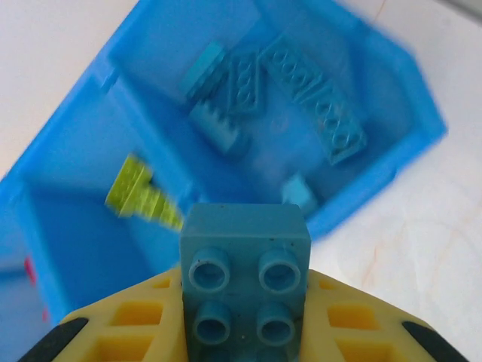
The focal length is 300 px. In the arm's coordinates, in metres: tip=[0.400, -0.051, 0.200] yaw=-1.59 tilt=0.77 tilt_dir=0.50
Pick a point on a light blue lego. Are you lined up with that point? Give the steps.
Light blue lego: pixel (245, 260)
Going straight down, the gripper lands at: (333, 254)
Error right in the image ≈ 0.013 m (measured in the arm's xy plane; from this camera angle, the point appears left of the landing spot)
Error up in the image ≈ 0.011 m (measured in the arm's xy plane; from this camera angle, the point appears below the landing spot)
Image right, in the arm's axes = (cos(yaw), sin(yaw)) = (cos(-1.59), sin(-1.59)) = (-0.019, -1.000)
Image up, in the arm's axes = (-sin(yaw), cos(yaw)) = (1.000, -0.019)
Move = error right × image right + error up × image up = 0.013 × (-0.019, -1.000) + 0.011 × (1.000, -0.019) = (0.011, -0.013) m
Target = tip + move = (0.400, -0.051) + (0.011, -0.013) = (0.411, -0.064) m
Length of the move = √(0.011² + (-0.013)²) = 0.017 m
Lined up (within 0.02 m)? 0.017 < 0.02, so yes
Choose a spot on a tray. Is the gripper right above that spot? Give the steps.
Tray: pixel (410, 90)
Going straight down, the gripper lands at: (333, 254)
Error right in the image ≈ 0.060 m
Error up in the image ≈ 0.096 m
Image right, in the arm's axes = (cos(yaw), sin(yaw)) = (cos(-1.59), sin(-1.59)) = (-0.019, -1.000)
Image up, in the arm's axes = (-sin(yaw), cos(yaw)) = (1.000, -0.019)
Move = error right × image right + error up × image up = 0.060 × (-0.019, -1.000) + 0.096 × (1.000, -0.019) = (0.095, -0.062) m
Target = tip + move = (0.400, -0.051) + (0.095, -0.062) = (0.495, -0.113) m
Length of the move = √(0.095² + (-0.062)²) = 0.113 m
Lined up (within 0.02 m)? 0.113 ≥ 0.02, so no
